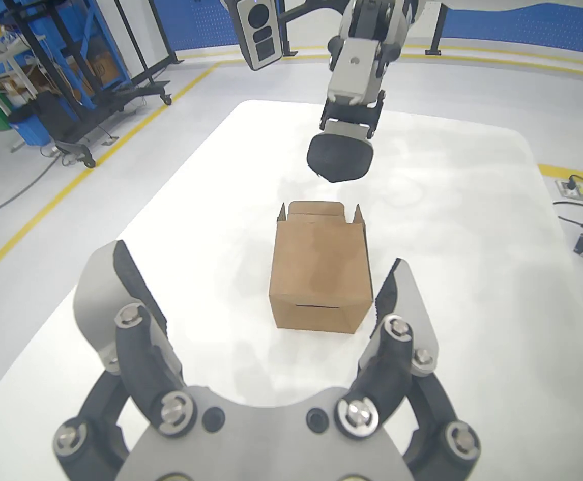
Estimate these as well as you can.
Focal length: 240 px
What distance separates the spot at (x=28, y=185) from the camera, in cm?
Approximately 159.2 cm.

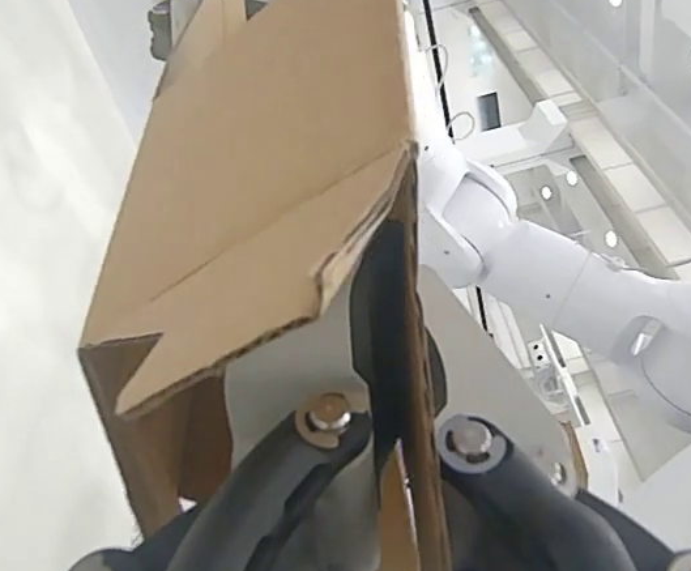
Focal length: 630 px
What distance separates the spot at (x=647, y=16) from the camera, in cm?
Approximately 523.4 cm.

